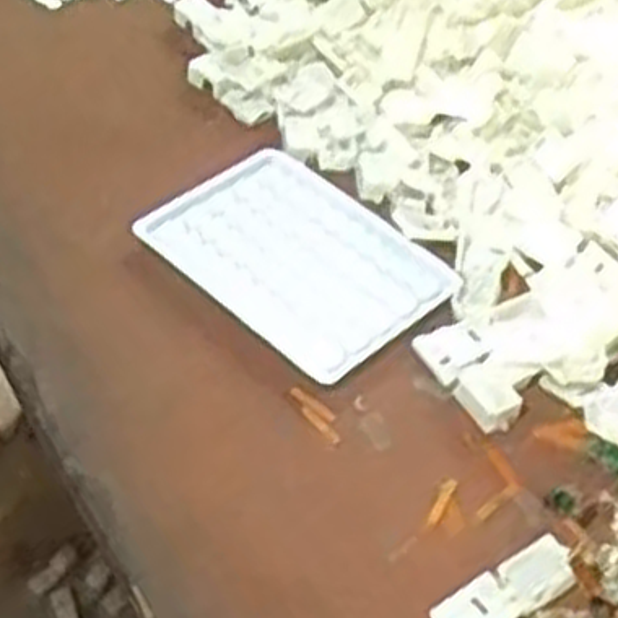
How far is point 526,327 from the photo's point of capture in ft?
1.765

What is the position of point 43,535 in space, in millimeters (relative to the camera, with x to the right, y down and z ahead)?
(-276, 234, 1281)

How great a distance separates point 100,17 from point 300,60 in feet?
0.459

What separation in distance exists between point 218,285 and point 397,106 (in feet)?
0.495

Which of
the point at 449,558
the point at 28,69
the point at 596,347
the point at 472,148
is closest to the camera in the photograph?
the point at 449,558

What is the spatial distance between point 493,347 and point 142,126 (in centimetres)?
23.1

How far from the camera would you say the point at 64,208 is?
1.992 ft

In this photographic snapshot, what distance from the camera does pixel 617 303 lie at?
531 millimetres

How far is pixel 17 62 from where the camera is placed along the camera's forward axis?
0.695 metres

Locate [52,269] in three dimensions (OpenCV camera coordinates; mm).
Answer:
(-124, -19, 582)

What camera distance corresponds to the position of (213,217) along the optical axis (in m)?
0.588

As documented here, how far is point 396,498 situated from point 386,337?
8.1cm

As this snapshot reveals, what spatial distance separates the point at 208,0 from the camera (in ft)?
2.355

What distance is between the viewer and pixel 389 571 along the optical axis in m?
0.463

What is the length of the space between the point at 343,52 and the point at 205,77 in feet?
0.257

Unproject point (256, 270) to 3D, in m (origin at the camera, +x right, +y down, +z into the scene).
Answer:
(-0.025, -0.018, 0.567)

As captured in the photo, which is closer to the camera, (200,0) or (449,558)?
(449,558)

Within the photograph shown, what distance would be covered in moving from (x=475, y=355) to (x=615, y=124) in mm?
157

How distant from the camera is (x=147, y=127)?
0.641m

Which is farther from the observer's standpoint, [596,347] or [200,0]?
[200,0]

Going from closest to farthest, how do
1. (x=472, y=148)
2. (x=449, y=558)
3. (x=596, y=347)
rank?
1. (x=449, y=558)
2. (x=596, y=347)
3. (x=472, y=148)

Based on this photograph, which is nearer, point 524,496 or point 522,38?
point 524,496

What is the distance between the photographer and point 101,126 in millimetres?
638
